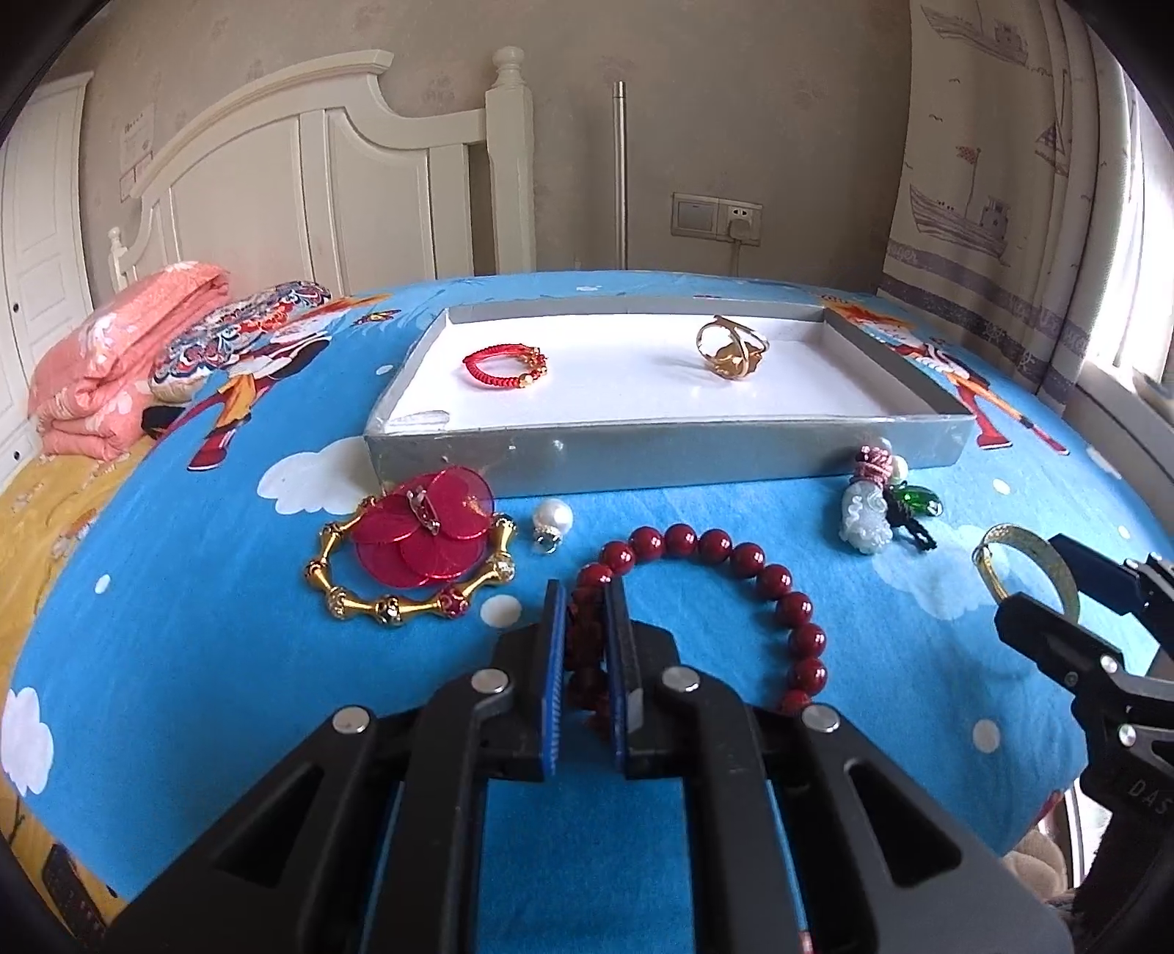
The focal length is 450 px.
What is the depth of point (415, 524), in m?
0.133
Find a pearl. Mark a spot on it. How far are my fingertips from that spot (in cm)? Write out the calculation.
Where the fingertips would meet: pixel (584, 601), depth ≈ 13.1 cm
Pearl: pixel (552, 518), depth ≈ 15.2 cm
Ahead = object depth - fingertip depth = 15.2 - 13.1 = 2.1 cm
Right of the fingertips ≈ -1.1 cm
Down from the fingertips ≈ -2.3 cm
Total distance = sqrt(ahead^2 + right^2 + down^2) = sqrt(2.1^2 + (-1.1)^2 + (-2.3)^2) = 3.3 cm
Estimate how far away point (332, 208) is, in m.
0.722
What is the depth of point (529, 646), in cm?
9.3
